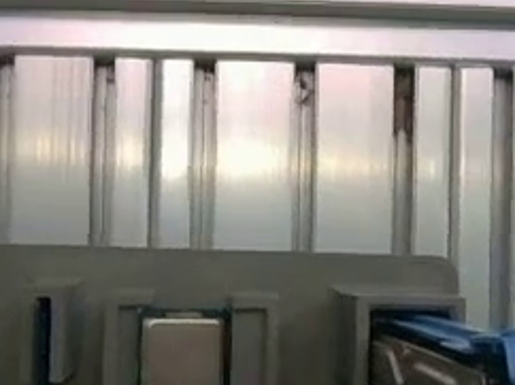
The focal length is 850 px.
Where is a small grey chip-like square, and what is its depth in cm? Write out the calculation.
Pixel: (184, 345)
Edge pixels: (142, 356), (223, 359)
Span in pixels = √((223 − 142)² + (359 − 356)²) = 81 px
Physical span ≈ 3.0 cm
Depth = focal length × physical span / span in pixels = 850 × 3.0 / 81 = 31.5 cm
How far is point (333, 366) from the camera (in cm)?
32.5
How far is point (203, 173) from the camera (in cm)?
34.2
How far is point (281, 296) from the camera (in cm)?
32.7
